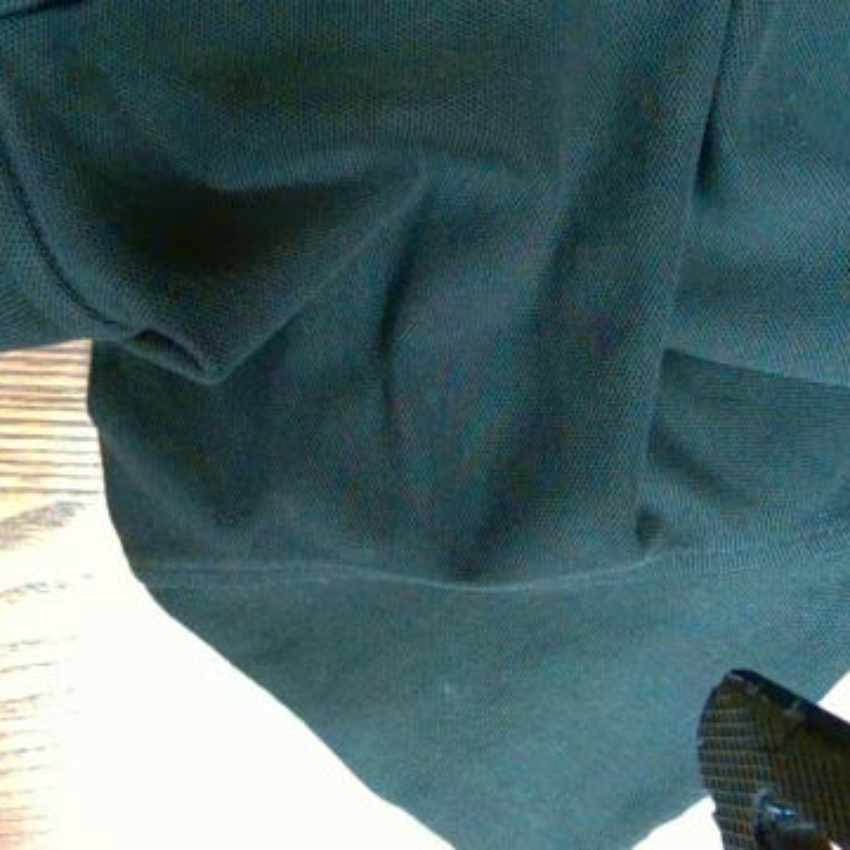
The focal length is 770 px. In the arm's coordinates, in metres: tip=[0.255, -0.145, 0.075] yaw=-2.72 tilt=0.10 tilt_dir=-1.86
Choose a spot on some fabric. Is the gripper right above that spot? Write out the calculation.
Fabric: at (574, 293)
Where the gripper would land: (321, 477)
Gap right in the picture ≈ 0.047 m
Gap up in the picture ≈ 0.037 m
Picture right, in the arm's axes = (cos(yaw), sin(yaw)) = (cos(-2.72), sin(-2.72)) = (-0.912, -0.409)
Picture up, in the arm's axes = (-sin(yaw), cos(yaw)) = (0.409, -0.912)
Move = gap right × picture right + gap up × picture up = 0.047 × (-0.912, -0.409) + 0.037 × (0.409, -0.912) = (-0.028, -0.053) m
New position = tip + move = (0.255, -0.145) + (-0.028, -0.053) = (0.227, -0.198) m
Distance to move = √((-0.028)² + (-0.053)²) = 0.060 m
Lined up (within 0.02 m)? 0.060 ≥ 0.02, so no
